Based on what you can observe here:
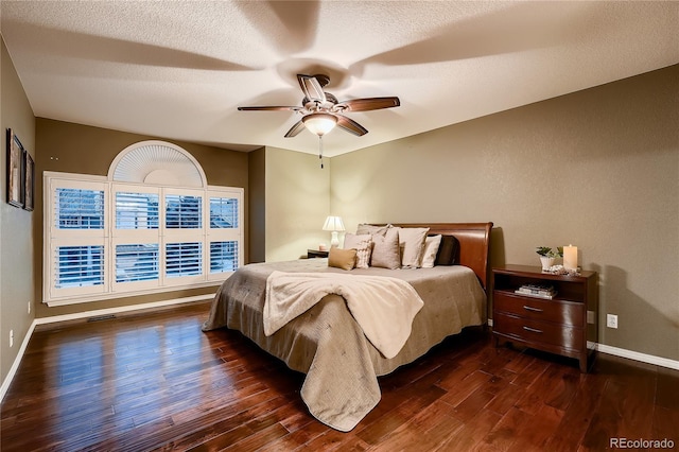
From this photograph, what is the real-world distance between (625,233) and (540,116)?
4.55 ft

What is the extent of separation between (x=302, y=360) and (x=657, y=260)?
301 cm

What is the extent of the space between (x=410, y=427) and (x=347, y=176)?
4.22m

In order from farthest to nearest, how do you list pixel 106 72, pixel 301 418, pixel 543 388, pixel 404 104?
pixel 404 104 > pixel 106 72 > pixel 543 388 > pixel 301 418

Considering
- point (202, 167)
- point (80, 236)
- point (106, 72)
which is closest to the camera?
point (106, 72)

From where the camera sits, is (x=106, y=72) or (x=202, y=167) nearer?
(x=106, y=72)

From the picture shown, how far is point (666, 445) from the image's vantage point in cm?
167

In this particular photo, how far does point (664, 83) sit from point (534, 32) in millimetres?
1469

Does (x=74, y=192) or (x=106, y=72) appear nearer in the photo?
(x=106, y=72)

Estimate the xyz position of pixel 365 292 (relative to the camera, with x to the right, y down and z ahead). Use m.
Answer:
(0.19, 0.48, 2.26)

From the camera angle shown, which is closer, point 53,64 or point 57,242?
point 53,64

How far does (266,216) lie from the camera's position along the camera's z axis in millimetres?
5098

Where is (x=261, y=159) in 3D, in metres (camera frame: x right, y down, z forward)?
(-1.30, -1.10, 5.19)

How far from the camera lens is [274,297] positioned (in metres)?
2.62

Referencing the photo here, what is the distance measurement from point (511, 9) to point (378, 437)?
2.63 meters

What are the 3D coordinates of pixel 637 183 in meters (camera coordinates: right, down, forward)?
(2.58, -0.37, 2.71)

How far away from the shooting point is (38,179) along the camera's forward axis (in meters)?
3.76

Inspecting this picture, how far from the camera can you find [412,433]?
1.77 meters

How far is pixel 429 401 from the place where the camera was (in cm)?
209

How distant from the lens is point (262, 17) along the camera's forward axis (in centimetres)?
196

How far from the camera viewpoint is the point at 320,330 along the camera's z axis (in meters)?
2.08

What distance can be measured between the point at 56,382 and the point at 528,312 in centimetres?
387

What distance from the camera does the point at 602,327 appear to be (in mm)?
2900
